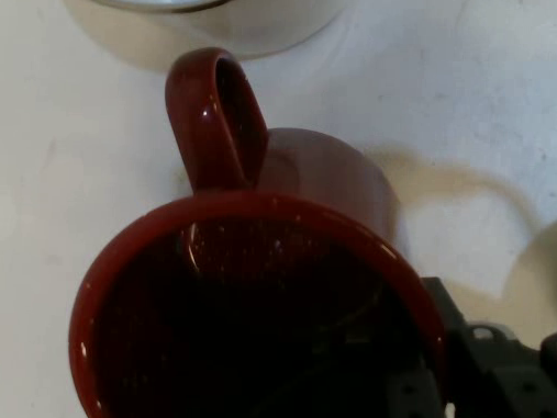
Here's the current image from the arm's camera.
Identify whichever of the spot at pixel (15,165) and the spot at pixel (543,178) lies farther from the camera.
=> the spot at pixel (15,165)
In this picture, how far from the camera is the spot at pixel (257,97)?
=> approximately 26.6 centimeters
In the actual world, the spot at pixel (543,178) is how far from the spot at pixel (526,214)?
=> approximately 1.5 centimeters
